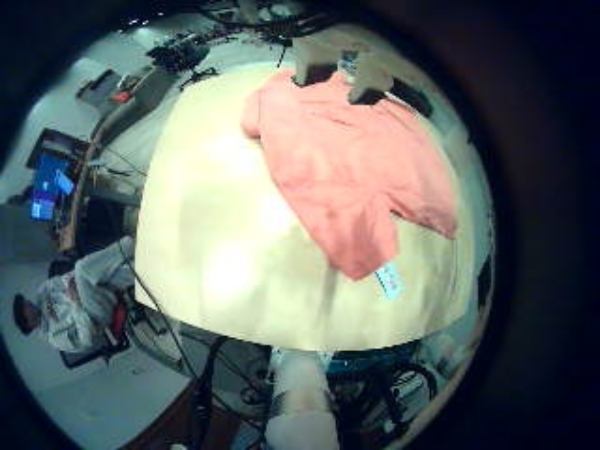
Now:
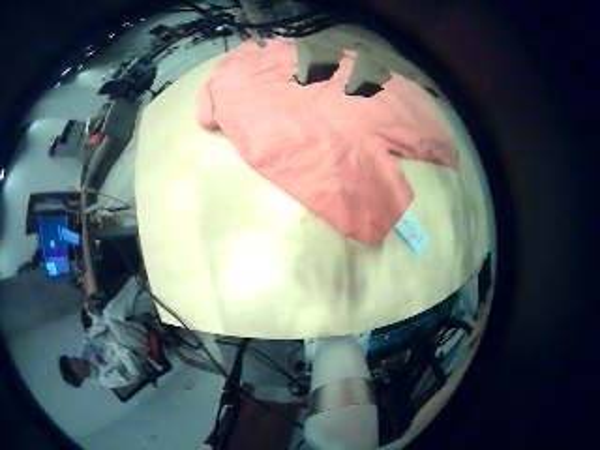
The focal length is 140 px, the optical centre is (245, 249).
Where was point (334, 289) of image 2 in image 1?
[310, 308]
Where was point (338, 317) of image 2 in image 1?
[308, 333]
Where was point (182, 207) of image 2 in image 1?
[196, 194]
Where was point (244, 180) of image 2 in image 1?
[264, 192]
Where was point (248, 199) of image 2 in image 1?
[262, 210]
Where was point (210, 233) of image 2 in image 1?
[217, 228]
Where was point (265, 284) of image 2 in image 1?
[253, 288]
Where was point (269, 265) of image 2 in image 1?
[262, 272]
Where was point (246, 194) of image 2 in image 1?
[262, 204]
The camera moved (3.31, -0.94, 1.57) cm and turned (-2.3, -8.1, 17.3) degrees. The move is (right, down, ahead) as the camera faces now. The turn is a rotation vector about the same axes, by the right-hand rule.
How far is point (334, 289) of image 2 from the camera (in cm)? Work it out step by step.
Same point in image 1: (310, 308)
Lens distortion: too large to triangulate
Depth by eye ≈ 17.7 cm
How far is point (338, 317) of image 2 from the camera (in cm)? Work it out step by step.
Same point in image 1: (308, 333)
Lens distortion: too large to triangulate
Depth by eye ≈ 17.7 cm
